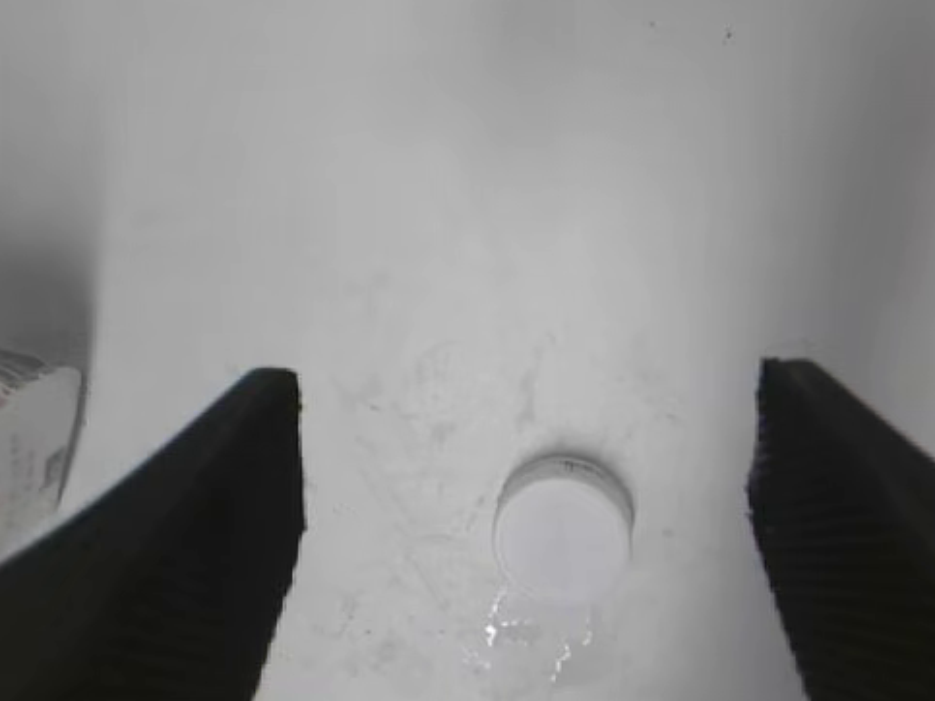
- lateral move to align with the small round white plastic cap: 10 millimetres to the right
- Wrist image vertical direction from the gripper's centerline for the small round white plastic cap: down
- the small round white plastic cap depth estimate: 266 millimetres
